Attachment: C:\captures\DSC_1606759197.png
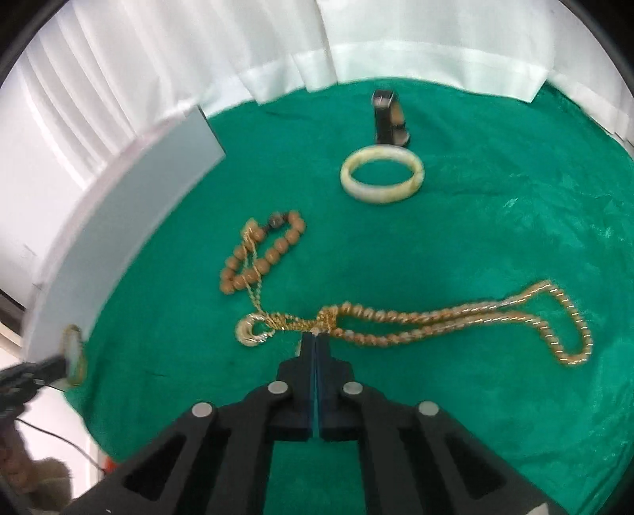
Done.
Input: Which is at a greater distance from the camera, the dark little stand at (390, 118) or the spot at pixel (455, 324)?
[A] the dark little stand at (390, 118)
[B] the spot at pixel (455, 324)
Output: A
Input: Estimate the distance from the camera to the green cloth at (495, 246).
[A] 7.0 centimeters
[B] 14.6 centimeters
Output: B
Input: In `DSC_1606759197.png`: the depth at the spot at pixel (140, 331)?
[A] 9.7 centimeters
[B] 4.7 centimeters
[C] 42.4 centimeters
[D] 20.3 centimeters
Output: D
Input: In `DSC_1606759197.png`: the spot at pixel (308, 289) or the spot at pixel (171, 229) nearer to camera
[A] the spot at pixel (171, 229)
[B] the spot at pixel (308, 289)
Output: B
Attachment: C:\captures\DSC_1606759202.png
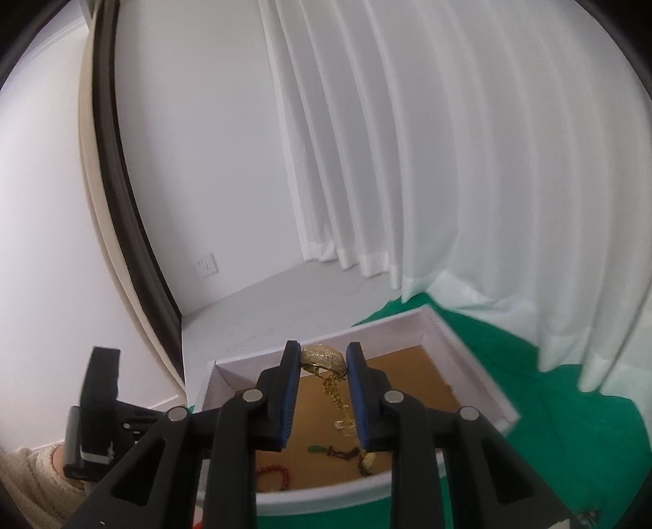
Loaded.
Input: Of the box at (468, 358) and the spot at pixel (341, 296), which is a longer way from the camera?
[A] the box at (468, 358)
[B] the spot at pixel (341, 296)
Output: B
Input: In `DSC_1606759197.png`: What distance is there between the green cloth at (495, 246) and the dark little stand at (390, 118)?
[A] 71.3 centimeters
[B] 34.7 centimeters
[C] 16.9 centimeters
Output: C
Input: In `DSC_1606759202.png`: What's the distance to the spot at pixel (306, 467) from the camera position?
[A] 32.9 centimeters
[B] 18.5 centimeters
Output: A
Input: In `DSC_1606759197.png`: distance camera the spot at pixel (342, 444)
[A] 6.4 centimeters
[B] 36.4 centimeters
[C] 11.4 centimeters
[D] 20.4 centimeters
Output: C
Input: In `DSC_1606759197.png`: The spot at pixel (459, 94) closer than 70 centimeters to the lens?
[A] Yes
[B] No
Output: A
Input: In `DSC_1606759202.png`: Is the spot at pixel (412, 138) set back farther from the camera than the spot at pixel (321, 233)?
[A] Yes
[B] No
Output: B
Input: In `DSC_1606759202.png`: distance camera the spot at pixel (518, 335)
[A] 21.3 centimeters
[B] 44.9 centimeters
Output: B
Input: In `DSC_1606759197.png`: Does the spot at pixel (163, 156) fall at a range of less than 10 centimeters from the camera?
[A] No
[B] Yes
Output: A
